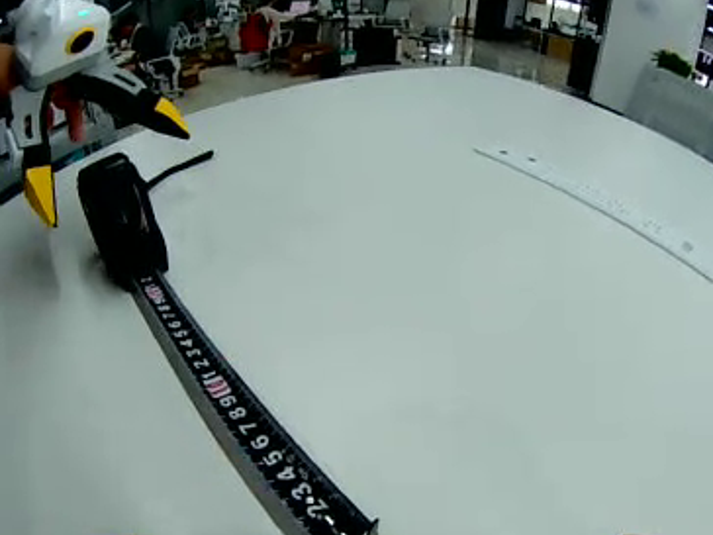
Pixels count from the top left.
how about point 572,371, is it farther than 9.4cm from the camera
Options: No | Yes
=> Yes
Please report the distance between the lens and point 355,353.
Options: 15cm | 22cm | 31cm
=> 22cm
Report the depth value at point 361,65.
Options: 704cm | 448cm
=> 448cm
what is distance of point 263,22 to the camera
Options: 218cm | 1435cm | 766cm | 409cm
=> 409cm
